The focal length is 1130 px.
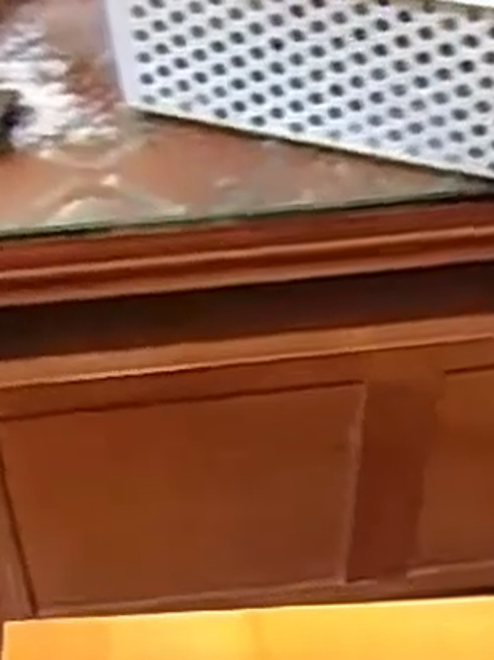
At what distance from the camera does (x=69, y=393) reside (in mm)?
736

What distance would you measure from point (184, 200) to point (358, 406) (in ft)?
0.822

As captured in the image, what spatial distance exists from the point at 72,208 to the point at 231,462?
0.889 ft

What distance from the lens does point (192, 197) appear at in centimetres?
63.3

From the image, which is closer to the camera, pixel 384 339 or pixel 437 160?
pixel 437 160

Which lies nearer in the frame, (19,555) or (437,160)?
(437,160)

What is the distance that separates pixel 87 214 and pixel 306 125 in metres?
0.136

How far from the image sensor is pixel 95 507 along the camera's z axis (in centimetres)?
81.7

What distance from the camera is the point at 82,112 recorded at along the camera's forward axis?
2.276 ft

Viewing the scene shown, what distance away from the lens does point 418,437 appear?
0.858 metres

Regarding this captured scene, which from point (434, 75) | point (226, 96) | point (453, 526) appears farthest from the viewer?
point (453, 526)

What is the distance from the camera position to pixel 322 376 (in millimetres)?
763

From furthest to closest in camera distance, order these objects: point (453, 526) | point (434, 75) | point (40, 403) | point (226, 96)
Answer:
point (453, 526) > point (40, 403) > point (226, 96) > point (434, 75)

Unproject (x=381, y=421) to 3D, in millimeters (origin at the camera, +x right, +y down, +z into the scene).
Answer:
(100, 68, 843)

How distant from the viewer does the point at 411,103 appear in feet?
2.002

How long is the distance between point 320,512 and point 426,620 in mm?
428

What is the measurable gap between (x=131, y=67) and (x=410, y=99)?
0.165 meters

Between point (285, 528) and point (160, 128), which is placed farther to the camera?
point (285, 528)

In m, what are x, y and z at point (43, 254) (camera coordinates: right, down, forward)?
(-0.113, -0.042, 0.624)

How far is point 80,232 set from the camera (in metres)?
0.613

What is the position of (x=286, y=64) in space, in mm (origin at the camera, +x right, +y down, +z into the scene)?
(22, -146, 621)

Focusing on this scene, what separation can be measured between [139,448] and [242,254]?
200 millimetres

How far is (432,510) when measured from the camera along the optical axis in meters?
0.909
